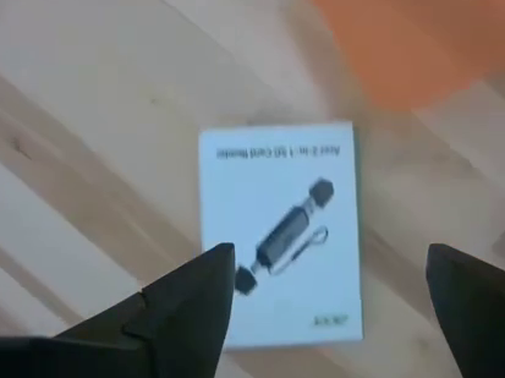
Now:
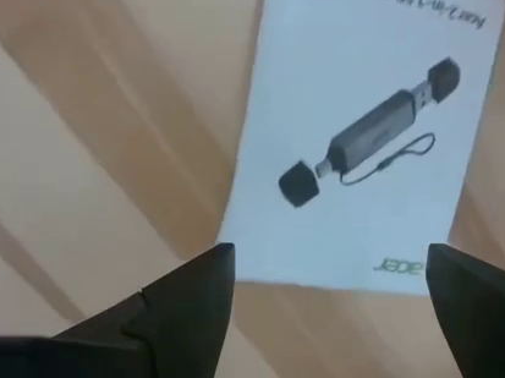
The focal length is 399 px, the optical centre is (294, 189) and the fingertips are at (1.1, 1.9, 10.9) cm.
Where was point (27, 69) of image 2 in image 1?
[88, 235]
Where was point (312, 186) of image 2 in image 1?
[251, 280]
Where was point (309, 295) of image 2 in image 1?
[266, 354]
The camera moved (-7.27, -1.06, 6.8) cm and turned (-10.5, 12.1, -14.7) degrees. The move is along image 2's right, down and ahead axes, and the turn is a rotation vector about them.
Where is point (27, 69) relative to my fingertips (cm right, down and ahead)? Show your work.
In image 1: (88, 235)
Lens distortion: small
With the camera's turn undone = (88, 235) rotated by (10.5, -12.1, 14.7) degrees = (-32, 89)
Parallax in x = -32 - 27 = -59 px
Pixels from centre = -32 - 294 = -326 px
Depth = (focal length * move right - pixels from centre * move ahead) / parallax = (399 * (-7.27) - (-326) * 6.8) / (-59) = (-2900.73 - (-2216.8)) / (-59) = -683.93 / (-59) = 11.6 cm
Right of the camera = (x - centre x) * depth / focal length = (27 - 294) * 11.6 / 399 = -7.8 cm
Down from the camera = (y - centre y) * depth / focal length = (69 - 189) * 11.6 / 399 = -3.5 cm
From the fingertips = (right, down, depth) - fingertips = (-7.8, -3.5, 11.6) - (1.1, 1.9, 10.9) = (-8.9, -5.4, 0.7) cm
If I closed now, would that point be between the fingertips? no
